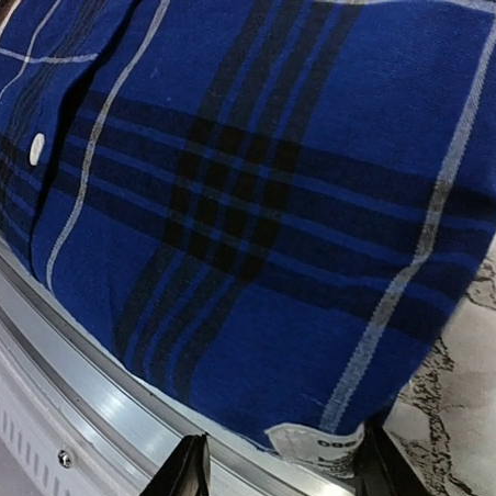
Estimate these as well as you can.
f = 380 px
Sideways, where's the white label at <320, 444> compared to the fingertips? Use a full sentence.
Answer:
The horizontal offset in the image from the tool tip to the white label at <320, 444> is 1.0 cm right.
